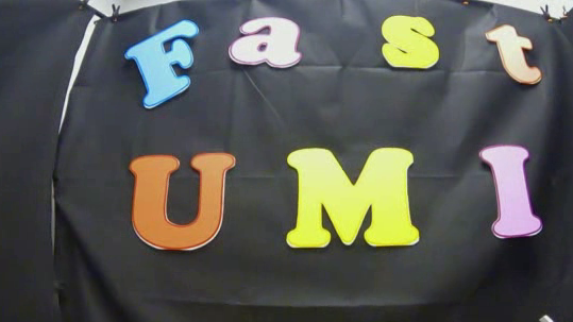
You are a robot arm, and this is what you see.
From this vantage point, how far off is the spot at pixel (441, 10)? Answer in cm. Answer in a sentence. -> The estimated depth of the spot at pixel (441, 10) from the camera is 104.7 centimetres.
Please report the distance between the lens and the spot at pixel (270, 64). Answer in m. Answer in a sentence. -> The spot at pixel (270, 64) lies at roughly 0.999 metres from the camera.
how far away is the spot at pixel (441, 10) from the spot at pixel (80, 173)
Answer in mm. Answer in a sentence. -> The segment joining the spot at pixel (80, 173) and the spot at pixel (441, 10) has a length of 1356 millimetres.
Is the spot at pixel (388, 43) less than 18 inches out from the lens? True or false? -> false
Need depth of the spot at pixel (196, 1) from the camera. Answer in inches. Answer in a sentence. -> The distance between the lens and the spot at pixel (196, 1) is 43.1 inches.
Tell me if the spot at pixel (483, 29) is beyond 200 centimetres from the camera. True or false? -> false
